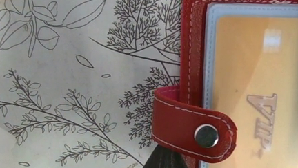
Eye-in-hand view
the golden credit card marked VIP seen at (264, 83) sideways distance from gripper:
44 mm to the right
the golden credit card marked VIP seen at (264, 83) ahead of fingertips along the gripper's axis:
16 mm
